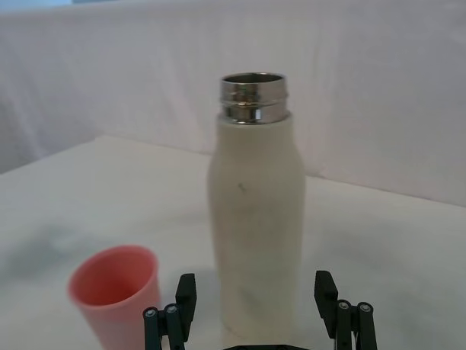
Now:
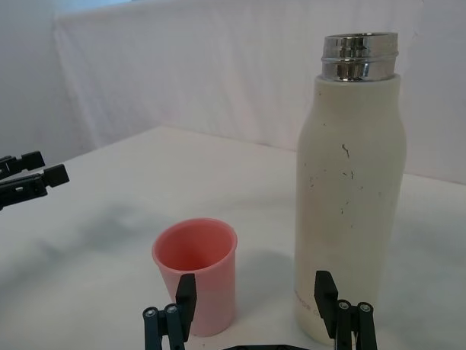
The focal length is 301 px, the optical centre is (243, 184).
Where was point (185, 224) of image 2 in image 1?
[106, 254]
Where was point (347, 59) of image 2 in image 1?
[241, 103]
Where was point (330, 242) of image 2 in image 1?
[241, 271]
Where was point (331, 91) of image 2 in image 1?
[229, 132]
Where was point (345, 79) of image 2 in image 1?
[241, 122]
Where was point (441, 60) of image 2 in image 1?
[362, 82]
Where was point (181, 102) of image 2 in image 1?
[124, 112]
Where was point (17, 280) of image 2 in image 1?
out of view
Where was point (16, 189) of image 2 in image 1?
out of view
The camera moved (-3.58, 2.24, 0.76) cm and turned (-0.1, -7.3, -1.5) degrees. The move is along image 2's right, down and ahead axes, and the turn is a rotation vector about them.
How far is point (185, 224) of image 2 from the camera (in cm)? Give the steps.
Match in image 1: (106, 254)
Lens distortion: small
Without the rotation = (106, 254) rotated by (0.1, 7.3, 1.5) degrees = (148, 247)
Parallax in x = 148 - 185 = -37 px
Pixels from centre = 148 - 243 = -95 px
Depth = (focal length · move right - pixels from centre · move ahead) / parallax = (301 · (-3.58) - (-95) · 0.76) / (-37) = (-1077.58 - (-72.2)) / (-37) = -1005.38 / (-37) = 27.2 cm
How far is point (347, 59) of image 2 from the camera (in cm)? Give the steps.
Match in image 1: (241, 103)
Lens distortion: small
Without the rotation = (241, 103) rotated by (0.1, 7.3, 1.5) degrees = (282, 102)
Parallax in x = 282 - 347 = -65 px
Pixels from centre = 282 - 243 = 39 px
Depth = (focal length · move right - pixels from centre · move ahead) / parallax = (301 · (-3.58) - 39 · 0.76) / (-65) = (-1077.58 - 29.64) / (-65) = -1107.22 / (-65) = 17.0 cm
